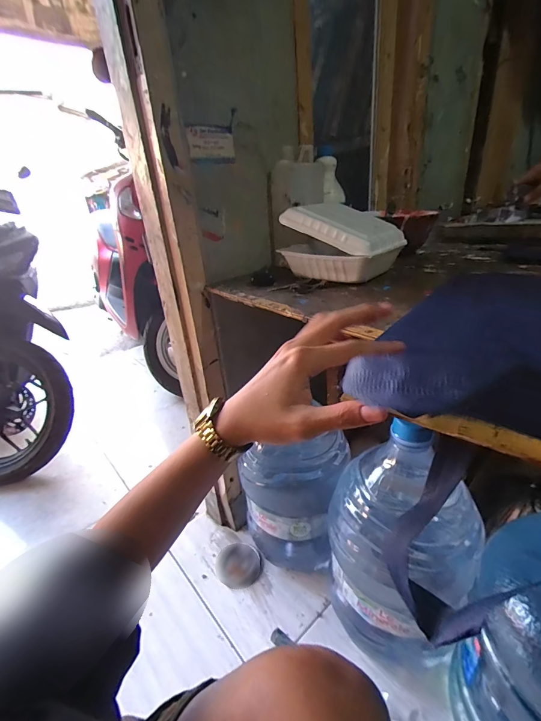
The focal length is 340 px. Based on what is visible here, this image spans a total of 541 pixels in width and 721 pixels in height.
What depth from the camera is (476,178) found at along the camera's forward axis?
148.7cm

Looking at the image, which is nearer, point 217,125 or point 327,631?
point 217,125

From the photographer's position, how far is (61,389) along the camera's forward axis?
3.681 feet

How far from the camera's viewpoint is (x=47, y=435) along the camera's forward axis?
3.724 ft

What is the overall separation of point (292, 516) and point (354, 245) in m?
0.53

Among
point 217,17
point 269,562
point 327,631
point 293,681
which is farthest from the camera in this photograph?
point 269,562

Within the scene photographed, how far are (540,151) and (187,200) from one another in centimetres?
180.5

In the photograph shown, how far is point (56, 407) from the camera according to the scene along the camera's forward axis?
1151 mm

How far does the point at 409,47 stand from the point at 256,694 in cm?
129.4

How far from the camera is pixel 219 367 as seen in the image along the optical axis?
724 mm

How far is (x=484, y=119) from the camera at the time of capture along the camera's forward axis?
1374mm

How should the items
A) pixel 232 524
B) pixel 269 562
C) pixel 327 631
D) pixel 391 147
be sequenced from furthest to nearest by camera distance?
pixel 391 147 → pixel 232 524 → pixel 269 562 → pixel 327 631

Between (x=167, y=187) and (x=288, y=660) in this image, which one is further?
(x=167, y=187)

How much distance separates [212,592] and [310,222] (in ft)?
2.62

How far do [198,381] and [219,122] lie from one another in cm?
47.1

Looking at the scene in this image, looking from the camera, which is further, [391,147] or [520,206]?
[391,147]

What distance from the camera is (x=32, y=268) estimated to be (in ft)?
4.16

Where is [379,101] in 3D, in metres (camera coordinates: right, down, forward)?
(0.299, -0.713, 0.948)

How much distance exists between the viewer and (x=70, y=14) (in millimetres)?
1805

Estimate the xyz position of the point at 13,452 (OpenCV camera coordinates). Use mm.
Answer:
(-919, 330, 1230)

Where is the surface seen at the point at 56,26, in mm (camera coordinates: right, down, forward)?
(-1088, -1698, 1744)

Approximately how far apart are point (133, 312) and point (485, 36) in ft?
5.21

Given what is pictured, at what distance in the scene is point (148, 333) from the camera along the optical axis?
5.080ft
